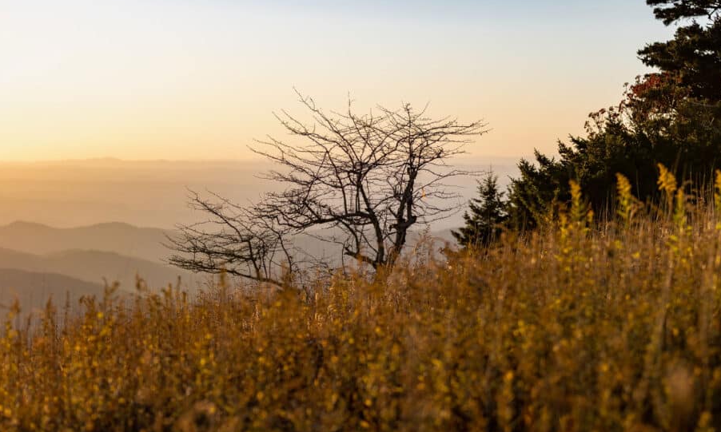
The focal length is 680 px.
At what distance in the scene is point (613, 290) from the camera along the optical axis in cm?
530

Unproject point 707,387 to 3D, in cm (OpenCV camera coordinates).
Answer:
(194, 96, 382)

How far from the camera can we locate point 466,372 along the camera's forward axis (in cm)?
402

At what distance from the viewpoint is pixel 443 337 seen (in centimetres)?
455

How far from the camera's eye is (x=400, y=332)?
514cm

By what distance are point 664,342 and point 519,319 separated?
94cm

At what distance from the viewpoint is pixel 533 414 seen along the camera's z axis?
3853 mm

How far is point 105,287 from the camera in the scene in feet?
17.4

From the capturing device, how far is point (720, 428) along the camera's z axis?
3701mm

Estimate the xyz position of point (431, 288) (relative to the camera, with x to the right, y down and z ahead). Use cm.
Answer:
(62, 63, 591)

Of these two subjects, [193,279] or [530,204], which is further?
[530,204]

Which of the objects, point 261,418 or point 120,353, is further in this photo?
point 120,353

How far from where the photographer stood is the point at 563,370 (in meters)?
3.93

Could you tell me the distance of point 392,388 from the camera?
4.23 meters

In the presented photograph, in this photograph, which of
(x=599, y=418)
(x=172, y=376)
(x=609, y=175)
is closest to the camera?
(x=599, y=418)

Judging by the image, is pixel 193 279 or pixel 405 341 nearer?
pixel 405 341

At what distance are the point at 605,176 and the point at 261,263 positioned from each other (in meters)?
7.35

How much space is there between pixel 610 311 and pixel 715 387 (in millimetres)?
983

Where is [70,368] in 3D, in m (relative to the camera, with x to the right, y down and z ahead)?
(-2.19, 1.15, 5.04)

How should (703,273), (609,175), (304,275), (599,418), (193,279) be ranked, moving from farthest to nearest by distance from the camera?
1. (609,175)
2. (304,275)
3. (193,279)
4. (703,273)
5. (599,418)

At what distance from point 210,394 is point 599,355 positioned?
7.98ft

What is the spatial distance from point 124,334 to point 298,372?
168cm

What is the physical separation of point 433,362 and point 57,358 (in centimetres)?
336
